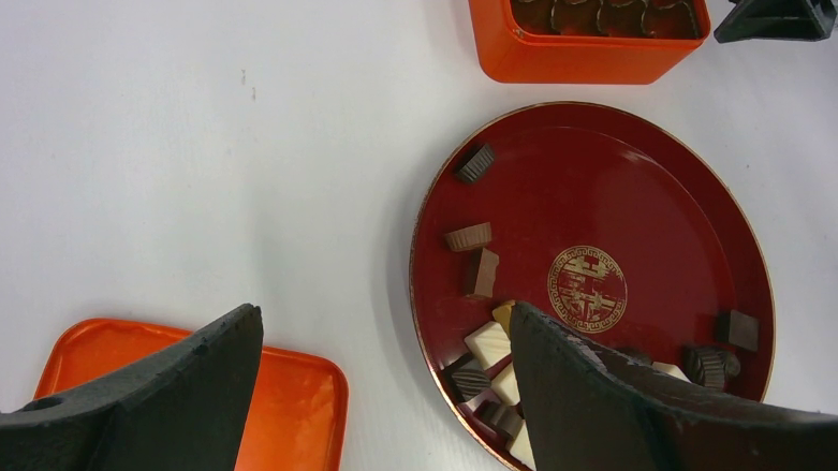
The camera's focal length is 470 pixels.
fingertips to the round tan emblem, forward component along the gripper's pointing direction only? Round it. 13 centimetres
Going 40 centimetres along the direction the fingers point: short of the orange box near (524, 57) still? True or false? False
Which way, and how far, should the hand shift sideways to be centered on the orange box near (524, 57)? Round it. 11 centimetres right
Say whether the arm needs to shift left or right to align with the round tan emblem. Right
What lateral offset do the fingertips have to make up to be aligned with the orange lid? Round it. 6 centimetres left
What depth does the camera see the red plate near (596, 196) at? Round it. 39 centimetres
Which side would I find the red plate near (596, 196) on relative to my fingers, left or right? Right
